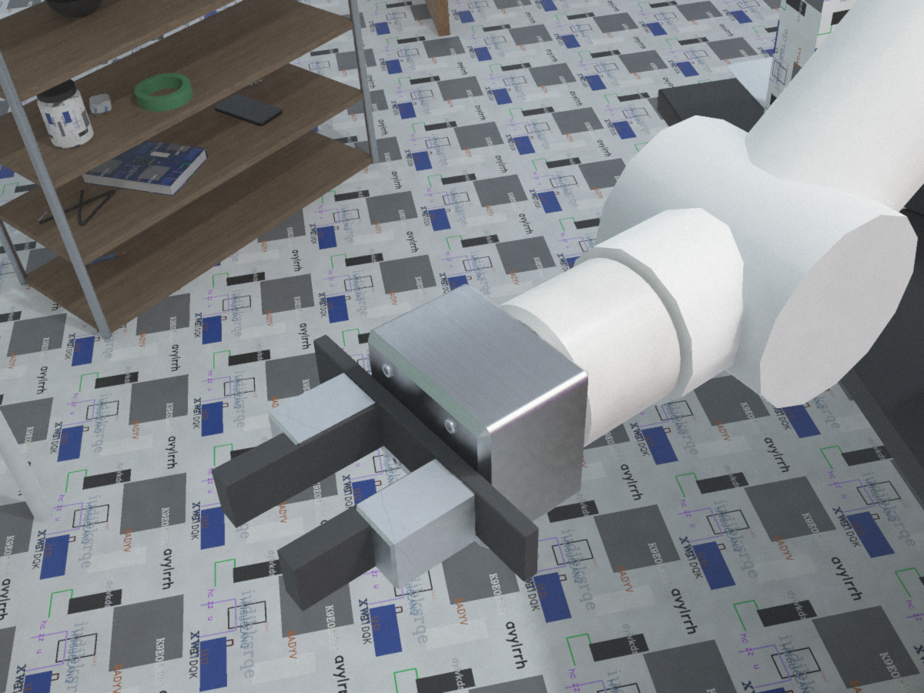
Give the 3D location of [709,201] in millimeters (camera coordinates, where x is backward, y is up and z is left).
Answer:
(-386, 55, -94)

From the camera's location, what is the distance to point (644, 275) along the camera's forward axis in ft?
1.191

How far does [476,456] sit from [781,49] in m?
0.829

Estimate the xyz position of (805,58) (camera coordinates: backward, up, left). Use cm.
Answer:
(-96.9, 27.4, -32.7)

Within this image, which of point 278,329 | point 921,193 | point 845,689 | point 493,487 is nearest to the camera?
point 493,487

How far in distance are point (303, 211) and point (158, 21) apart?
54.1 centimetres

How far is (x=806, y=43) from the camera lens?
0.962m

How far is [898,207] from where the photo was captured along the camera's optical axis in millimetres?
395

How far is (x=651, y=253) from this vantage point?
14.36 inches

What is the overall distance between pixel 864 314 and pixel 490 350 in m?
0.163

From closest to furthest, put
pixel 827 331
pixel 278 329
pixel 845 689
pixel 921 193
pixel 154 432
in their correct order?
pixel 827 331
pixel 921 193
pixel 845 689
pixel 154 432
pixel 278 329

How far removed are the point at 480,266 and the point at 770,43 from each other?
1.162 meters

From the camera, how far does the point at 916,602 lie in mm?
1395

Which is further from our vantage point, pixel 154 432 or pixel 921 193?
pixel 154 432

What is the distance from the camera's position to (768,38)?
265.5 centimetres

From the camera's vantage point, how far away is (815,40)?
94.7 centimetres

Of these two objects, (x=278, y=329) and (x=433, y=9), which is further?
(x=433, y=9)

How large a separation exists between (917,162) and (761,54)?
2.385 metres

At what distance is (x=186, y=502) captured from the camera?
1.607 metres

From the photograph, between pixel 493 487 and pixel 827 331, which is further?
pixel 827 331

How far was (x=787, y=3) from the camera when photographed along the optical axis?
38.48 inches

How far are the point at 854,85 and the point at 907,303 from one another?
551 mm

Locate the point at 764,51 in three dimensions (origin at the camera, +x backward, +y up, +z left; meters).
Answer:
(-2.602, 0.755, -0.774)
